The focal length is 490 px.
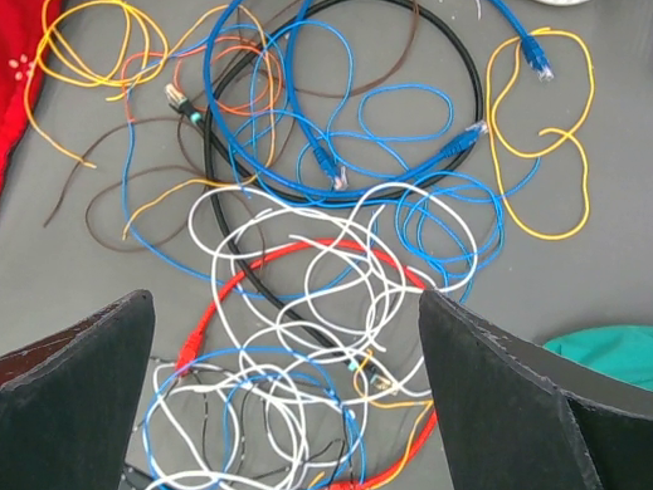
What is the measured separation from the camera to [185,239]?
42.6 centimetres

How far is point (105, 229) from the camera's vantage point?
42.9 centimetres

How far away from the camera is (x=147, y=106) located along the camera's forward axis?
0.45 metres

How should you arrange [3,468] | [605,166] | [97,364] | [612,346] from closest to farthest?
[3,468], [97,364], [612,346], [605,166]

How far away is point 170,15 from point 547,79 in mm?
359

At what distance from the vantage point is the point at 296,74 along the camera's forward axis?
0.45m

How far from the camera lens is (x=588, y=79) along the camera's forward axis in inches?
17.59

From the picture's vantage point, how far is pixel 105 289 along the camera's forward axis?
0.42 m

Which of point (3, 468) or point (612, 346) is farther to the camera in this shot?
point (612, 346)

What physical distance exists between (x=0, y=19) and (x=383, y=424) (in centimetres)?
47.7

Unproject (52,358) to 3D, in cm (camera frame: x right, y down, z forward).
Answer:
(-5.1, 2.1, 8.8)

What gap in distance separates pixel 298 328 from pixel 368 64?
0.814 ft

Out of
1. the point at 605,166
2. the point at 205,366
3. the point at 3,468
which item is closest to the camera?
the point at 3,468

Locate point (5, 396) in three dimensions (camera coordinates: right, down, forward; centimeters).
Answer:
(-4.8, 2.3, 7.0)

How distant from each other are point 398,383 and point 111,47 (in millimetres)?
407

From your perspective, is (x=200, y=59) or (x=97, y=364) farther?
(x=200, y=59)

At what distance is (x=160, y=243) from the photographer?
0.43 metres

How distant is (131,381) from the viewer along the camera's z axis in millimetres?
124

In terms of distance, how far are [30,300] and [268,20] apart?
0.34 metres

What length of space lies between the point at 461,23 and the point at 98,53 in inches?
13.68

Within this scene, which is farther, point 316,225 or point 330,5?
point 330,5

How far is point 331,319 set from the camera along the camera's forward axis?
1.344 feet

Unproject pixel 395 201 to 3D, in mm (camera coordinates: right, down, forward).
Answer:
(58, -37, 421)
